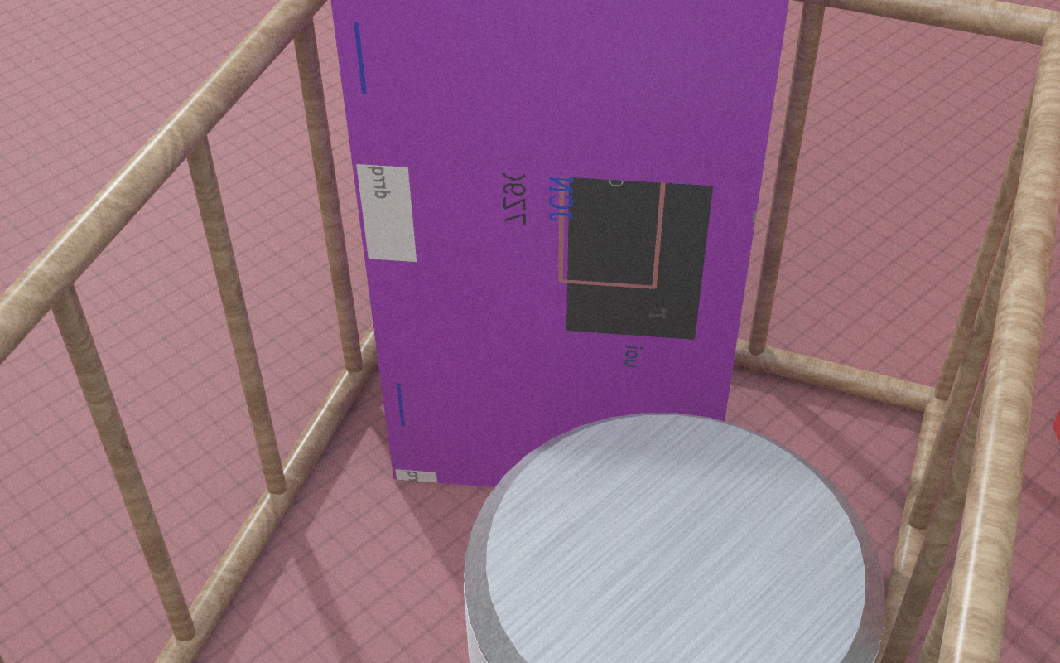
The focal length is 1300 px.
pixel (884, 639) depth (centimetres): 33.0
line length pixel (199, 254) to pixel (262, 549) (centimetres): 13.2
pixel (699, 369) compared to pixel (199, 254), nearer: pixel (699, 369)
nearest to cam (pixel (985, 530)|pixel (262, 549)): pixel (985, 530)
